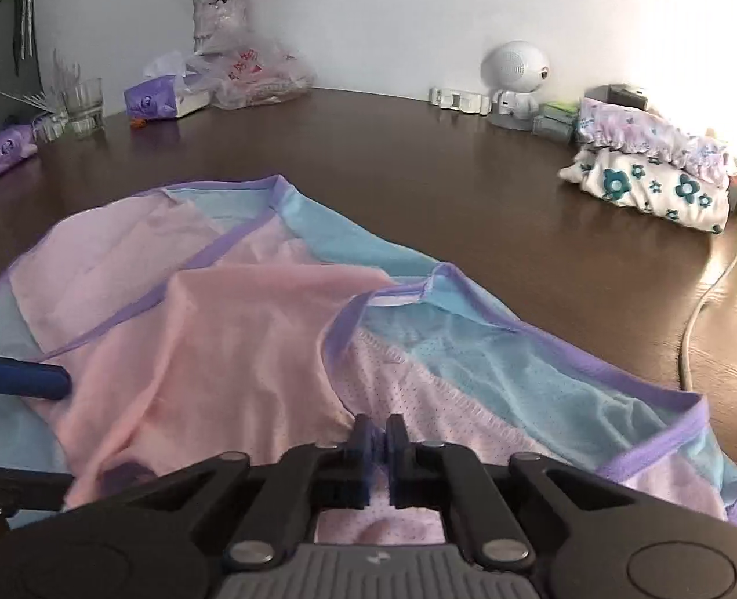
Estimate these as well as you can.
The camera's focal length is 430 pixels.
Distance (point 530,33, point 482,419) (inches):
24.4
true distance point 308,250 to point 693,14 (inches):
23.9
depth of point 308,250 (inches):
11.1
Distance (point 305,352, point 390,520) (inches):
3.8
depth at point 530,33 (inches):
21.2
